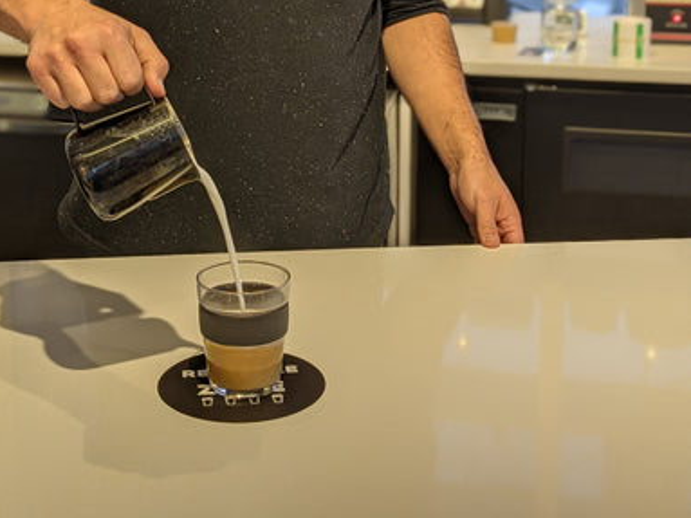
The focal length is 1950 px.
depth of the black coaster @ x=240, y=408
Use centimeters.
approx. 179.4 centimeters

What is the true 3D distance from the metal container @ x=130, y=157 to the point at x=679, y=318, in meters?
approx. 0.611 meters

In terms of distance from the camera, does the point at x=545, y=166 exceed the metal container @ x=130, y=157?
yes

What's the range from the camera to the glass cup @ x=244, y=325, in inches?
approx. 70.6 inches

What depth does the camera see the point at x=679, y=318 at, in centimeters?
approx. 200.1 centimeters

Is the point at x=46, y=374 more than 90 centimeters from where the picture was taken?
yes

